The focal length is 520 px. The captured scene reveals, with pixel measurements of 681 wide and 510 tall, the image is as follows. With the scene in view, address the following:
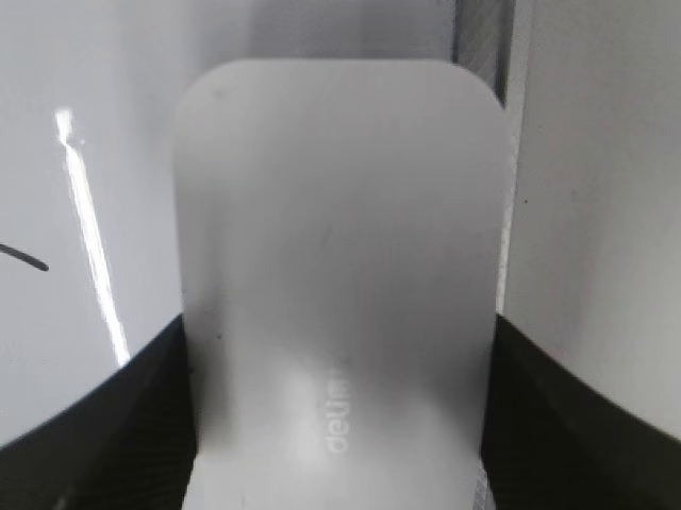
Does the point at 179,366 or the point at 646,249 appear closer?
the point at 179,366

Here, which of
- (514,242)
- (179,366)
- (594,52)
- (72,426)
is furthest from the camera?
(514,242)

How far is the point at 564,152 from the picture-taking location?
15.2 centimetres

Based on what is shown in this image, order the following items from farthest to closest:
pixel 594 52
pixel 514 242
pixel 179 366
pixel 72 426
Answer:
1. pixel 514 242
2. pixel 594 52
3. pixel 179 366
4. pixel 72 426

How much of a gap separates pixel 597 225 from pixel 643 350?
0.05 meters

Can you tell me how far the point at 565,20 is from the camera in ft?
0.46

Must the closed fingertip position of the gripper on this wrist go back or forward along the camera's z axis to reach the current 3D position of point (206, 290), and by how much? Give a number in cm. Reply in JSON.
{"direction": "back", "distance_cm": 2.1}

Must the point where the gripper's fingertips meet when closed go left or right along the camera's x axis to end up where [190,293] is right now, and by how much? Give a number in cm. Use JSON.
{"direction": "left", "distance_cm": 2.8}

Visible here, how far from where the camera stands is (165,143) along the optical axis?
15.5cm

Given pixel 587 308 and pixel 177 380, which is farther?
pixel 587 308

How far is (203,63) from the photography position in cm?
14.6

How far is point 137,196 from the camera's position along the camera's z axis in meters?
0.16

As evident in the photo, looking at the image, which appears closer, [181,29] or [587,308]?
[181,29]

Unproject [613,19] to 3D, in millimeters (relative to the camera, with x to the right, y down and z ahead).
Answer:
(71, -57, 138)

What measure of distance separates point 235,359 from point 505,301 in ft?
0.33

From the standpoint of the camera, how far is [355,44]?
5.49 inches

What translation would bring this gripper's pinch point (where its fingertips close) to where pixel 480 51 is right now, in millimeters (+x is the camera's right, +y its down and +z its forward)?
(37, -74, 17)

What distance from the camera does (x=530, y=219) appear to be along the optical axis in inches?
6.29

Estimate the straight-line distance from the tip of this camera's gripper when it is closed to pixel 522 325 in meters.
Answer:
0.08

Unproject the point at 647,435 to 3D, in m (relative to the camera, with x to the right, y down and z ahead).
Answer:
(0.041, 0.027, 0.071)

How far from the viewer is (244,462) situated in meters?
0.11

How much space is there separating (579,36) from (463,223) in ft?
0.26

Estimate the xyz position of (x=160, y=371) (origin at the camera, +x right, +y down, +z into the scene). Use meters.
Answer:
(-0.032, 0.023, 0.091)

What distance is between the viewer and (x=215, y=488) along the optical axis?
112 mm

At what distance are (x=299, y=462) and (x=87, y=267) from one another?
0.10m

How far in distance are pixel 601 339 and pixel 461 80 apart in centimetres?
11.8
